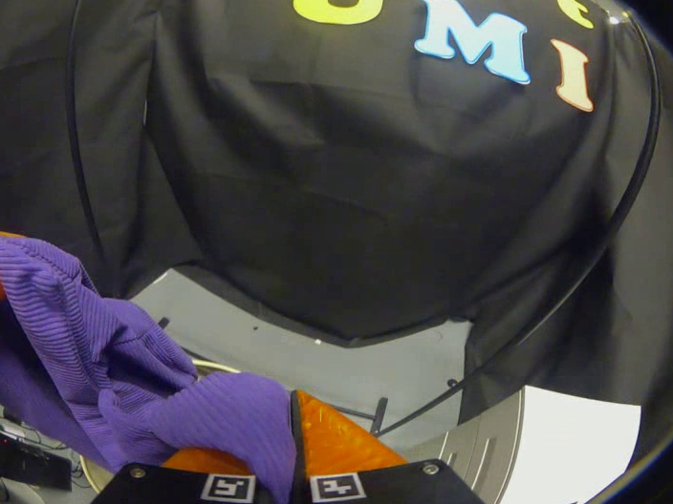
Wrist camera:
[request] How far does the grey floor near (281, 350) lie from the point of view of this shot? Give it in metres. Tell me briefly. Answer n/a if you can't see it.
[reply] I'd estimate 1.010 m.
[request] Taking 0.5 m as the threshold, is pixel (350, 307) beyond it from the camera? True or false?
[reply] True.
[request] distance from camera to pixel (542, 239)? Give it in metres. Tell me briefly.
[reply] 0.933 m.
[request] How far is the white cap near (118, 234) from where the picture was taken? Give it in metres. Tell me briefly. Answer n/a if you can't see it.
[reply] n/a
